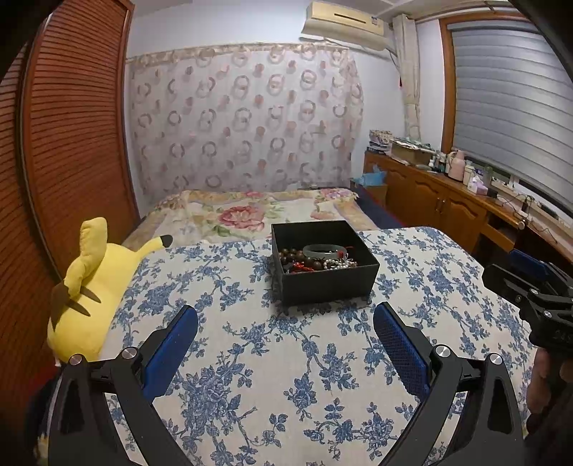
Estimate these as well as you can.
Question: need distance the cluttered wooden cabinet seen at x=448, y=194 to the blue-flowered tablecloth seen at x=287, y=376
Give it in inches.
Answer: They're about 62.4 in apart.

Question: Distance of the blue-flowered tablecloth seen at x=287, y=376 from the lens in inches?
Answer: Approximately 7.7 in.

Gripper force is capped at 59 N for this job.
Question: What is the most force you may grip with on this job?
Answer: You may grip with at most 59 N.

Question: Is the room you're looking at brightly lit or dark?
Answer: Brightly lit

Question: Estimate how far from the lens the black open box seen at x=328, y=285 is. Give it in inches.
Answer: Depth: 10.6 in.

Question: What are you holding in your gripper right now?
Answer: Nothing

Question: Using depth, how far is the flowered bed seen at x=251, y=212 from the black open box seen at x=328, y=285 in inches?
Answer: approx 40.1 in

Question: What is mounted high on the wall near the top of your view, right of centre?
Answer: An air conditioner

